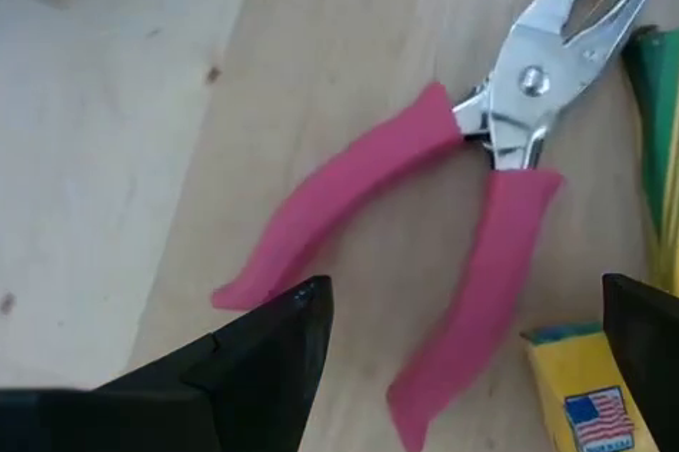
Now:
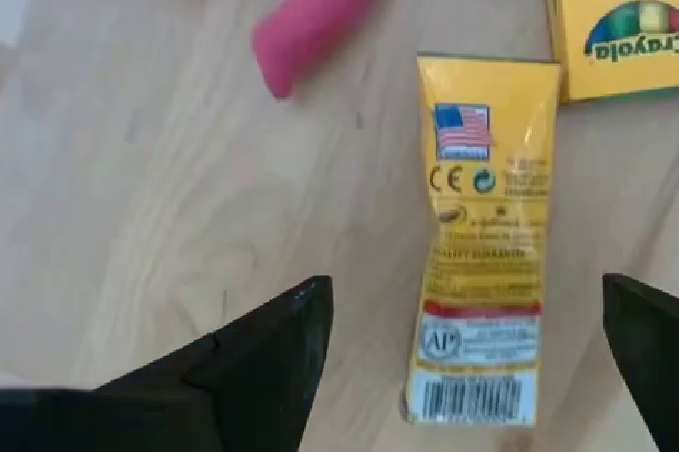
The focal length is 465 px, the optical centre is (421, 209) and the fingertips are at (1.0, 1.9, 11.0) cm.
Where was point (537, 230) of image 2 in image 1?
out of view
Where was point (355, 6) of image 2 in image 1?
[494, 334]
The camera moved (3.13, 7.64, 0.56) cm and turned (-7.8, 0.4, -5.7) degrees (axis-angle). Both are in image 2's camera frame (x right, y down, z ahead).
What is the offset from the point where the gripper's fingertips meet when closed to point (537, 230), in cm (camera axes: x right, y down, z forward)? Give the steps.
Match in image 1: out of view, so can't triangulate
Estimated depth: about 12.3 cm
Right of the camera = (x - centre x) * depth / focal length = (537 - 421) * 12.3 / 465 = 3.1 cm
Down from the camera = (y - centre y) * depth / focal length = (230 - 209) * 12.3 / 465 = 0.6 cm
From the fingertips = (right, down, depth) - fingertips = (3.1, 0.6, 12.3) - (1.0, 1.9, 11.0) = (2.1, -1.3, 1.3) cm
Between the fingers? no
